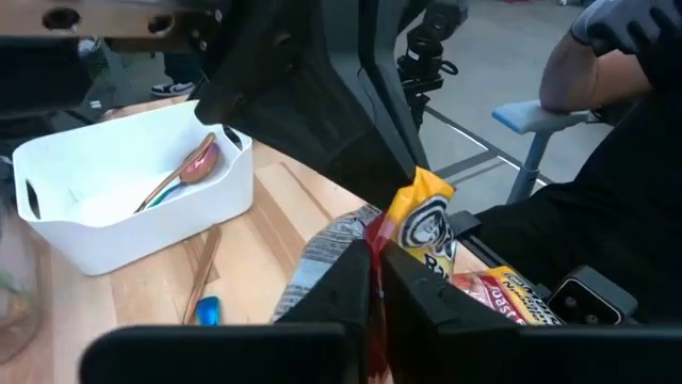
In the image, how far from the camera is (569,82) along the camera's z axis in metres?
0.66

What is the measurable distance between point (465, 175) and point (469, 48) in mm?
2345

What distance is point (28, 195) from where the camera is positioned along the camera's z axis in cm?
31.6

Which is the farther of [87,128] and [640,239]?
[640,239]

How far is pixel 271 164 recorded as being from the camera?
1.557 ft

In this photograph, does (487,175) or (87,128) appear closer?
(87,128)

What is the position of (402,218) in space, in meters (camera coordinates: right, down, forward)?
(0.019, 0.007, 0.112)

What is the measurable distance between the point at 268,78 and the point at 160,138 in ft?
1.22

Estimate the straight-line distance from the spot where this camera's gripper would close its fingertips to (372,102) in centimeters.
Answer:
4.8

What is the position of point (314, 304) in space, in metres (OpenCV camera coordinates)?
(-0.005, 0.020, 0.065)

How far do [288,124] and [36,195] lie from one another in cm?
34.6

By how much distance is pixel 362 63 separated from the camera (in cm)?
11.5

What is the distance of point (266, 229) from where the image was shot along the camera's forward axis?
1.254 feet

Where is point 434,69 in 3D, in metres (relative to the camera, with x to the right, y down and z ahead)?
(0.177, -0.245, 0.670)

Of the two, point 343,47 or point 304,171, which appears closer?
point 343,47

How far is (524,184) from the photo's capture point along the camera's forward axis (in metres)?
0.98

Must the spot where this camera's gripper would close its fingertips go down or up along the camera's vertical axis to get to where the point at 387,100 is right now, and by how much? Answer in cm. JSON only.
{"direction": "up", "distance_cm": 5.1}

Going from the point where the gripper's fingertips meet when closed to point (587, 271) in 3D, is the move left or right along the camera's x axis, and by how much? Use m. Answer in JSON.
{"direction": "right", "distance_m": 0.197}

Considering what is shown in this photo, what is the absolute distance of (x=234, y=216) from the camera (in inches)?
15.41

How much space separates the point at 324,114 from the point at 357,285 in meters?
0.06

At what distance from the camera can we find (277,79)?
106 millimetres

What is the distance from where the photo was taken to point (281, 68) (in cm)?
10.3

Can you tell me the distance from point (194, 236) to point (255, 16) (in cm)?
32.5

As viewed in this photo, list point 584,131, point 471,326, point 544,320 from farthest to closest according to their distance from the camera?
point 584,131
point 544,320
point 471,326

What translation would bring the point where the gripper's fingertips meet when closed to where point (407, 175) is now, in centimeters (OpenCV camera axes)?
(1.1, -2.6, 0.4)

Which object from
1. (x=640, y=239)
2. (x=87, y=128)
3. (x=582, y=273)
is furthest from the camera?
(x=640, y=239)

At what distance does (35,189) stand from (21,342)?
0.14 meters
